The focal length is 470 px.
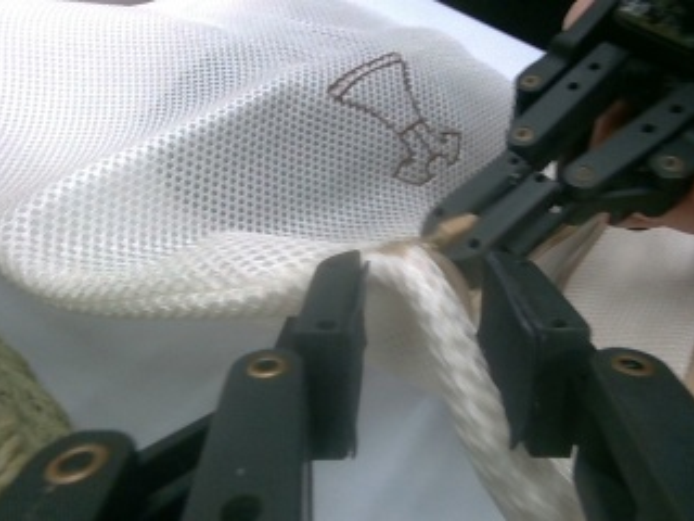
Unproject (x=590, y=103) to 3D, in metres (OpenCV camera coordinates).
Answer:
(0.080, -0.051, 0.148)

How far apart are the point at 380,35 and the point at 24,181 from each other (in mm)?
197

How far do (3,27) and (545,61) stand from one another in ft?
0.933

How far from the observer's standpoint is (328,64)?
247 millimetres

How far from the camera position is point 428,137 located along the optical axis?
253 millimetres

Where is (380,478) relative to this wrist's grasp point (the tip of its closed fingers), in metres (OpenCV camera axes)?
(-0.004, 0.079, 0.074)

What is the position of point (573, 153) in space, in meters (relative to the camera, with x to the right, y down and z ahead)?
(0.083, -0.039, 0.167)

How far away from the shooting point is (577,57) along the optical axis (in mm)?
150

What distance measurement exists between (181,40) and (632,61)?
0.244 m

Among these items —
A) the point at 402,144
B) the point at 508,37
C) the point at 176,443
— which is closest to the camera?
the point at 176,443

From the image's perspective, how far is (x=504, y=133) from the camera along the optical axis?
0.277m

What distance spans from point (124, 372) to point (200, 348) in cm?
3.1

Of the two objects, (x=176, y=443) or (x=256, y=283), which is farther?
(x=256, y=283)

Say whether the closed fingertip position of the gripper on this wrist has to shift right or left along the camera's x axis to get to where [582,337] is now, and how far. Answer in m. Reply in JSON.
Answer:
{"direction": "right", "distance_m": 0.019}

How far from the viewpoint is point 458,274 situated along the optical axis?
11.8cm

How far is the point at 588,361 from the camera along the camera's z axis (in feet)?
0.222

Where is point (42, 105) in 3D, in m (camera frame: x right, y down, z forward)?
(-0.158, -0.081, 0.254)

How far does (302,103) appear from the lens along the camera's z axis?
23.3 cm

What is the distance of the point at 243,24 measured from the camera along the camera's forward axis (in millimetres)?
290

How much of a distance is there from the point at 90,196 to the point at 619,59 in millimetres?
198

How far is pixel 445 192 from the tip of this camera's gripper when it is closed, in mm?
153

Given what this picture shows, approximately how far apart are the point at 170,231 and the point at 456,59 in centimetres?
19.4

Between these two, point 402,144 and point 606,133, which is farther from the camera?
point 402,144

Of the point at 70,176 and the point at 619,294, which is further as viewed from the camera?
the point at 619,294

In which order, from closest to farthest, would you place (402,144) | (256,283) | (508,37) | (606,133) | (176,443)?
(176,443)
(256,283)
(606,133)
(402,144)
(508,37)

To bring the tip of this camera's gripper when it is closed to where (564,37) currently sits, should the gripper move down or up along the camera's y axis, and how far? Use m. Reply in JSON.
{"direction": "up", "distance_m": 0.081}

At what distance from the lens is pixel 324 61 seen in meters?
0.247
